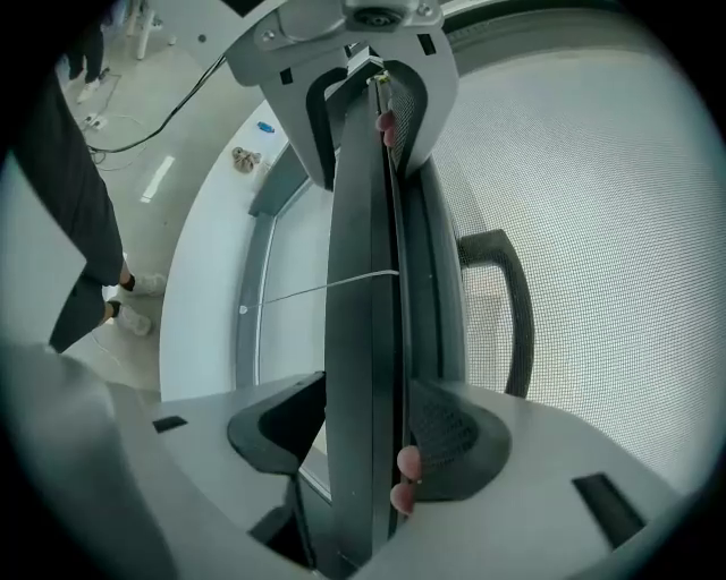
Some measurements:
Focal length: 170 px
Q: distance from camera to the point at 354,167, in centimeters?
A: roughly 17.0 cm
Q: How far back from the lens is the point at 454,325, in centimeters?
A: roughly 10.1 cm
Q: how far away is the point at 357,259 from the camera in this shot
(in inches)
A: roughly 5.7 in
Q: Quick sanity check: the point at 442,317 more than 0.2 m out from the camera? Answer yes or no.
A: no
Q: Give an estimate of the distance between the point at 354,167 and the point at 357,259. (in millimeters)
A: roughly 117 mm
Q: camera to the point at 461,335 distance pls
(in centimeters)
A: roughly 9.9 cm
